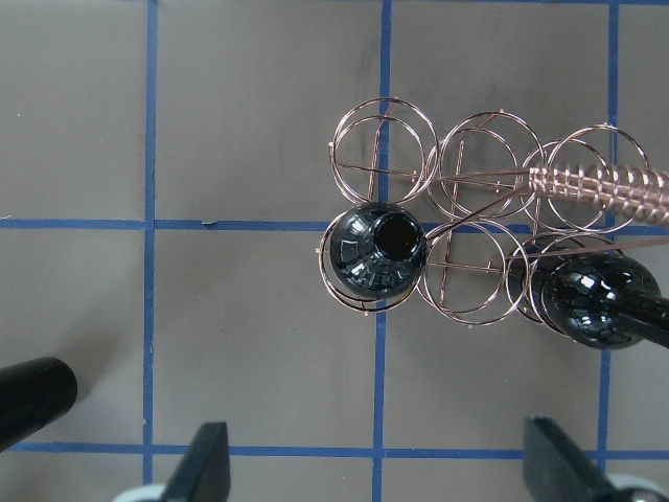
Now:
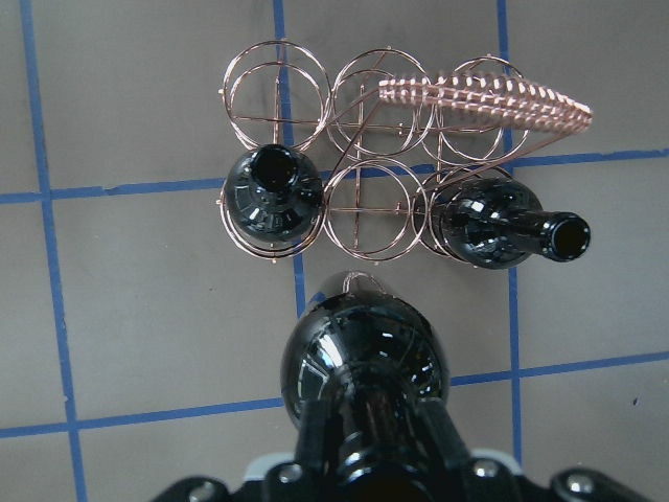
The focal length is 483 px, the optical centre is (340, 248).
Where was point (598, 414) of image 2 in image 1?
out of view
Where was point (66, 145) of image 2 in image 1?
[174, 180]
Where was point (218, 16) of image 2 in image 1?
[328, 67]
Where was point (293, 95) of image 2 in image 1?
[391, 146]
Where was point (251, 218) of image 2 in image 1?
[353, 272]
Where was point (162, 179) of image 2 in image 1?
[258, 218]
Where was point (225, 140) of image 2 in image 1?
[322, 186]
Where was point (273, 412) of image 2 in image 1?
[341, 462]
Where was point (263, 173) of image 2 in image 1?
[385, 239]
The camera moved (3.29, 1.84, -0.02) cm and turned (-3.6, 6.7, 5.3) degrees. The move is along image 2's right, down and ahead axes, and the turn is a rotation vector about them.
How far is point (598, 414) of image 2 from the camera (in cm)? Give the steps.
Match in image 1: out of view, so can't triangulate
Depth by eye ≈ 57.0 cm
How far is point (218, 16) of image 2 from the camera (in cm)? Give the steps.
Match in image 1: (328, 67)
Lens distortion: small
Corrected for the turn = (328, 67) rotated by (3.6, -6.7, -5.3) degrees = (251, 34)
Disparity in x = 251 - 218 = 33 px
Pixels from centre = 251 - 340 = -89 px
Depth = (focal length · move right - pixels from centre · move ahead) / disparity = (483 · 3.29 - (-89) · (-0.02)) / 33 = (1589.07 - 1.78) / 33 = 1587.29 / 33 = 48.1 cm
